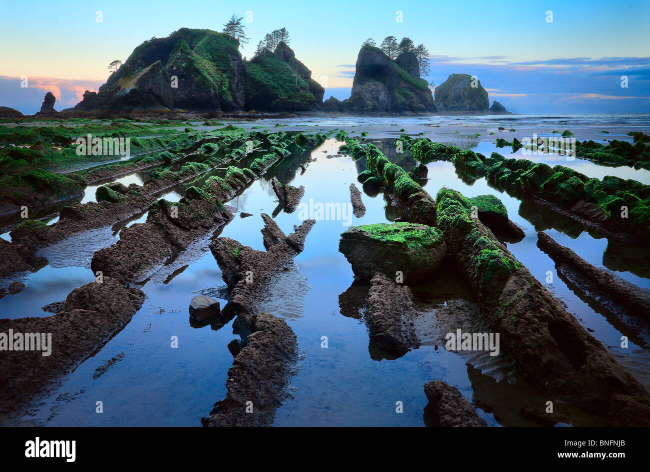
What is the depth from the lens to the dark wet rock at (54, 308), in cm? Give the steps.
Edge pixels: (41, 308), (65, 302)
Real size across the view ≈ 37.2 cm
Size in the image = √((65 - 41)² + (308 - 302)²) = 25 px
Focal length ≈ 390 px
Depth = focal length · real size / size in the image = 390 · 37.2 / 25 = 580.3 cm
